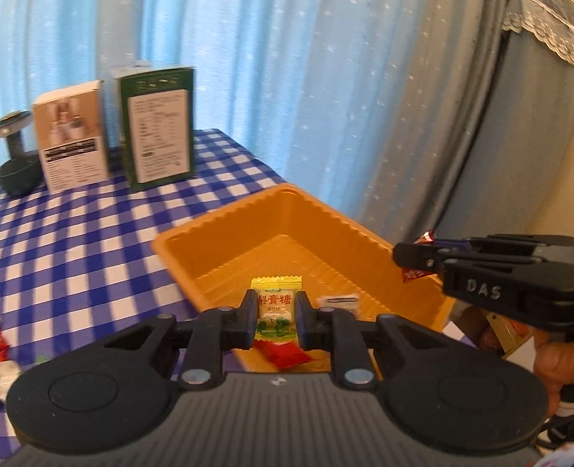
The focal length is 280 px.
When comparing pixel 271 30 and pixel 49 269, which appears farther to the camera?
pixel 271 30

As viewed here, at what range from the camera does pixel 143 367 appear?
0.059 meters

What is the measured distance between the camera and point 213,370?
6.3cm

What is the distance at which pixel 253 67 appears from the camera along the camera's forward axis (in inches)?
27.46

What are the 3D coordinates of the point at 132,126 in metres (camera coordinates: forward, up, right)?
(0.361, 0.166, -0.238)

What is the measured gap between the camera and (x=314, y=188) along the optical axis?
0.976 meters

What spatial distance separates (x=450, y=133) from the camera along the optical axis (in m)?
0.940

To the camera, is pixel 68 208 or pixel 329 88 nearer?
pixel 68 208

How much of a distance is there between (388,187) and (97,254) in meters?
1.113

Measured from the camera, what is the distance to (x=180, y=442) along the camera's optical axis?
3.8 cm

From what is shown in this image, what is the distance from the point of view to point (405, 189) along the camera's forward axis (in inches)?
43.91

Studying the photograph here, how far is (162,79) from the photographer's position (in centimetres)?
34.5

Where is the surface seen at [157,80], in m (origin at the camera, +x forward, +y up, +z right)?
(0.341, 0.230, -0.194)

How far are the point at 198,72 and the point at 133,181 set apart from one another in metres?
0.375

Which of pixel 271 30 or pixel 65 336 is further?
pixel 271 30

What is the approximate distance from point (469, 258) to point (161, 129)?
1.448 ft

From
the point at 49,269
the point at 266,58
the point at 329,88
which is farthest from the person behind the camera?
the point at 329,88

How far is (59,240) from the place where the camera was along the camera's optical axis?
0.312 m

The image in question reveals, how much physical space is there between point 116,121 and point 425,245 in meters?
0.472

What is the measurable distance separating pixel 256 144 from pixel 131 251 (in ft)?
2.016

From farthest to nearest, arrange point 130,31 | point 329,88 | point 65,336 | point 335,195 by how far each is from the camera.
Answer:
point 335,195 > point 329,88 > point 130,31 > point 65,336

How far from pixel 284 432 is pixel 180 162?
478 mm

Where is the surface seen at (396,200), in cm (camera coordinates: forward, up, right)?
(116.4, 14.6, 48.6)
